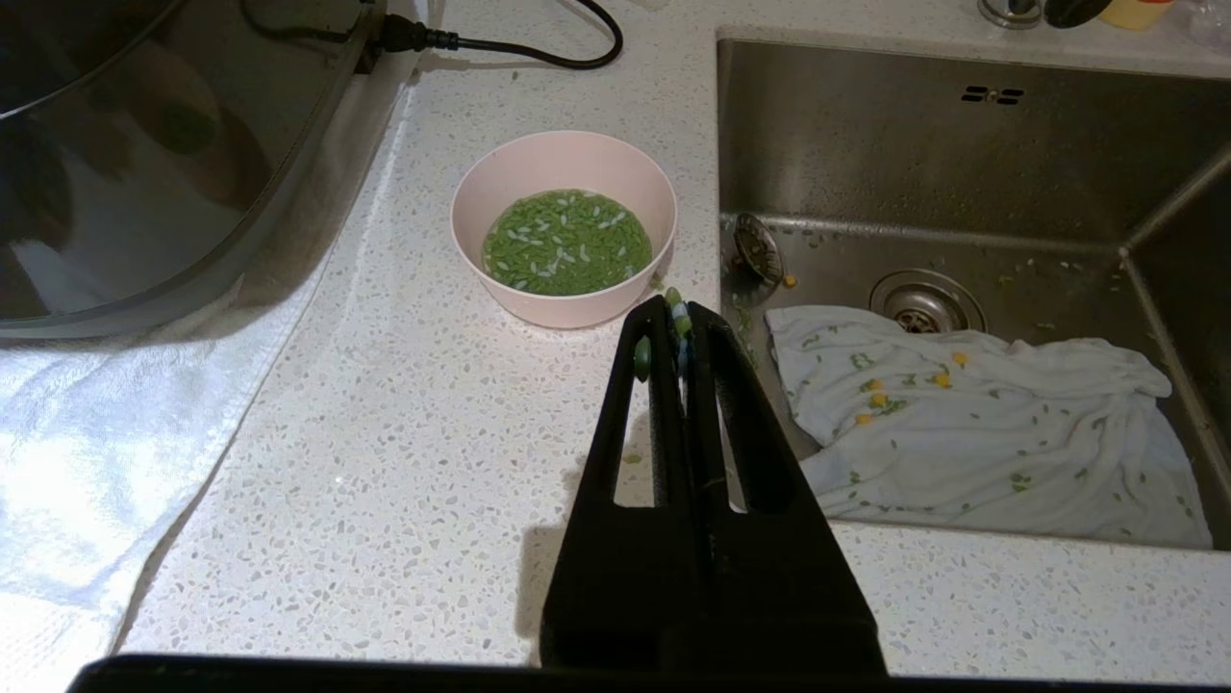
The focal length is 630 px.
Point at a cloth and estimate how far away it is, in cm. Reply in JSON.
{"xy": [980, 423], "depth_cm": 55.2}
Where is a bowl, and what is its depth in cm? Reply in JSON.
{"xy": [568, 310], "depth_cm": 31.5}
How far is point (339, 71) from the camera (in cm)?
36.2
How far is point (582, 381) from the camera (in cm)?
33.0
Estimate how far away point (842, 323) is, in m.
0.604
